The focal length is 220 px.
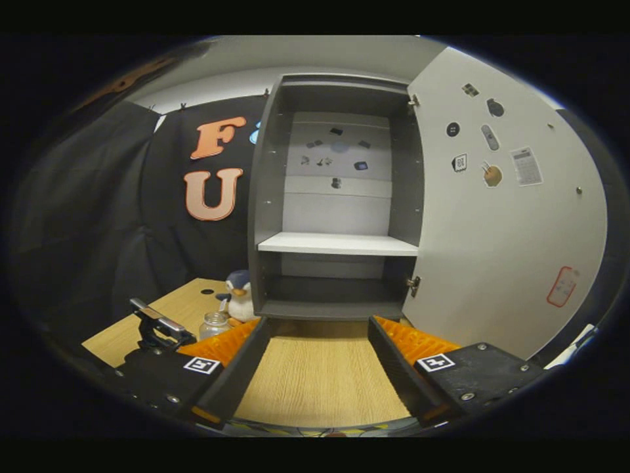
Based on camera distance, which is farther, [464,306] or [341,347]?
[341,347]

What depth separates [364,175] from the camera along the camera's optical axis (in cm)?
80.0

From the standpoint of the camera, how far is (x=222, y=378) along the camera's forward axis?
63 millimetres

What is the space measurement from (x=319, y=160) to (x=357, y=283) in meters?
0.59

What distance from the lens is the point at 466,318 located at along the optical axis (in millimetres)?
273

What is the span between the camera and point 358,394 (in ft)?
1.07

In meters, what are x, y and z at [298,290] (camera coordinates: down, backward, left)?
(0.217, -0.714, 0.059)

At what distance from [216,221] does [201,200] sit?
0.16m

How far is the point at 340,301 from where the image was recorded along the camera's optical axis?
2.116 ft

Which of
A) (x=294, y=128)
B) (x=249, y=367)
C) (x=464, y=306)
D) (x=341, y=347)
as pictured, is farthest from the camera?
(x=294, y=128)

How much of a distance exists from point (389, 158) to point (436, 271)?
60.3 centimetres

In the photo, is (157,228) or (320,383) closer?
(320,383)

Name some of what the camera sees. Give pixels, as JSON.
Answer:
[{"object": "cabinet", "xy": [335, 244]}]

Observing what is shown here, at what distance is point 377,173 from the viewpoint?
795 mm

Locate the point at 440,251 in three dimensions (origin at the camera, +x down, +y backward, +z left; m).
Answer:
(0.034, -0.390, -0.269)

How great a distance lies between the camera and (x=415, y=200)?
1.820 feet

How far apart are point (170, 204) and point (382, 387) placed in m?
1.38

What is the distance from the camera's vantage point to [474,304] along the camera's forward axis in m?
0.26
